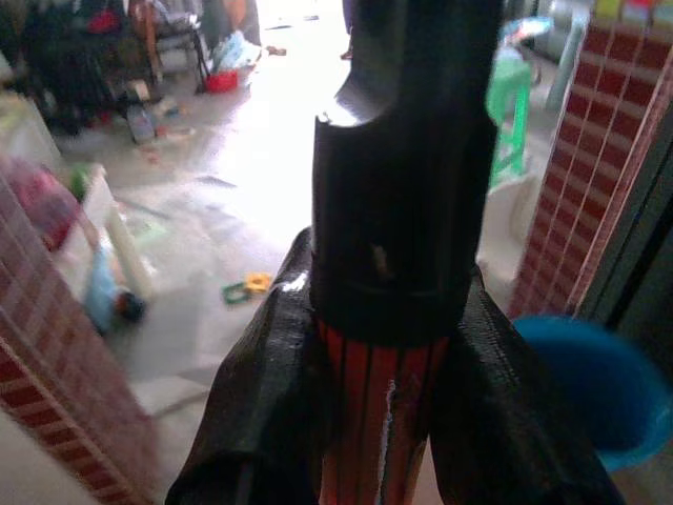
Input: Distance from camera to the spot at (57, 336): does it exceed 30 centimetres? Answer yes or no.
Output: Yes.
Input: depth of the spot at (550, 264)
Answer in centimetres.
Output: The depth is 84 centimetres.
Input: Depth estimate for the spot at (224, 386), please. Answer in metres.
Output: The depth is 0.06 metres.
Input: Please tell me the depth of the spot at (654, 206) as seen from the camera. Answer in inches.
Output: I'd estimate 27 inches.
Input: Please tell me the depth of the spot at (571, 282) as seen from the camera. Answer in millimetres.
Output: Approximately 797 millimetres.
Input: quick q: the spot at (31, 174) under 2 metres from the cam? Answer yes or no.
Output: Yes.
